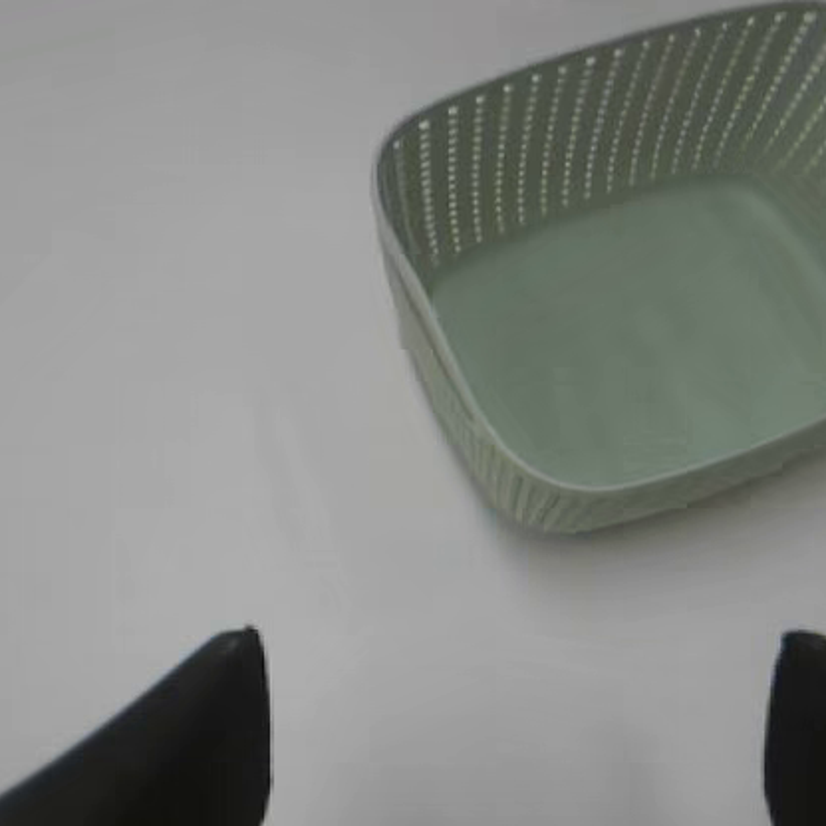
sideways move to the basket located at <676, 247>:
Right 76 millimetres
forward gap from the jaw tips along the gripper's pointing direction to the basket located at <676, 247>:
345 millimetres
